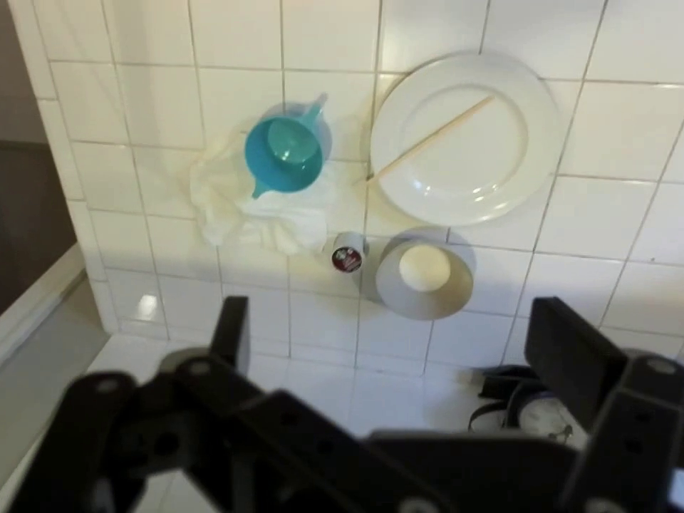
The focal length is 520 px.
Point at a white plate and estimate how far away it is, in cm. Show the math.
Pixel: (466, 180)
Edges: (438, 60), (491, 218)
Size in pixels = √((491 − 438)² + (218 − 60)²) = 167 px
Physical size ≈ 20.4 cm
Depth = focal length × physical size / size in pixels = 520 × 20.4 / 167 = 63.5 cm
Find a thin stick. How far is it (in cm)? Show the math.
Pixel: (479, 105)
Edges: (367, 182), (494, 96)
Size in pixels = √((494 − 367)² + (182 − 96)²) = 153 px
Physical size ≈ 17.5 cm
Depth = focal length × physical size / size in pixels = 520 × 17.5 / 153 = 59.5 cm
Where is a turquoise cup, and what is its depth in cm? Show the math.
Pixel: (286, 154)
Edges: (245, 158), (323, 144)
Size in pixels = √((323 − 245)² + (158 − 144)²) = 79 px
Physical size ≈ 9.9 cm
Depth = focal length × physical size / size in pixels = 520 × 9.9 / 79 = 65.2 cm
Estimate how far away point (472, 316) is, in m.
0.770
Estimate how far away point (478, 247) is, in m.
0.706
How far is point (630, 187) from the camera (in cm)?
61.8
